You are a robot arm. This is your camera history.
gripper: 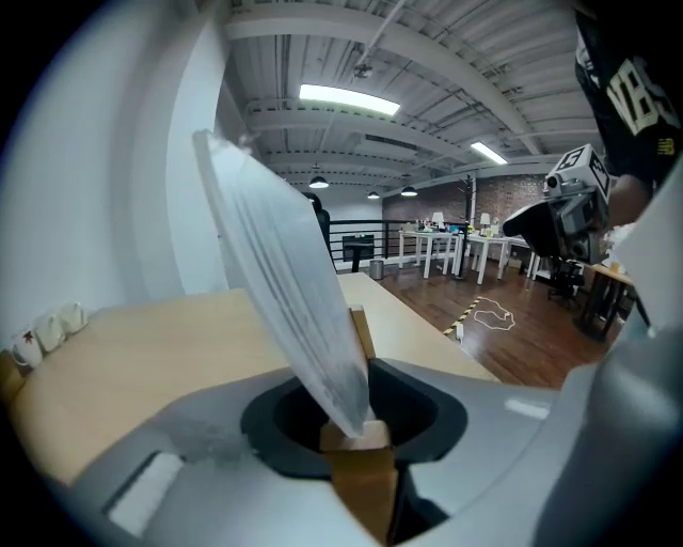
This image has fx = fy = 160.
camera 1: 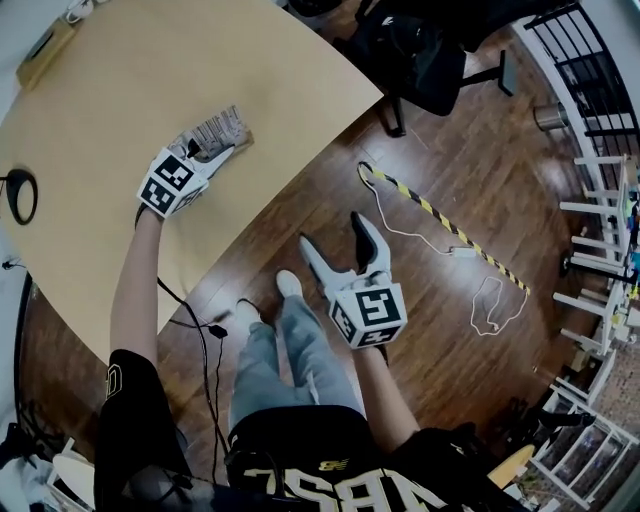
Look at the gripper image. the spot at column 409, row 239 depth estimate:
12.0 ft
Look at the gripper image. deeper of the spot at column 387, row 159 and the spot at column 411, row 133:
the spot at column 387, row 159
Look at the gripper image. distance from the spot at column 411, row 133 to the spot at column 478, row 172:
7.7 ft
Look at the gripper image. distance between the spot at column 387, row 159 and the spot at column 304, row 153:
7.3 ft
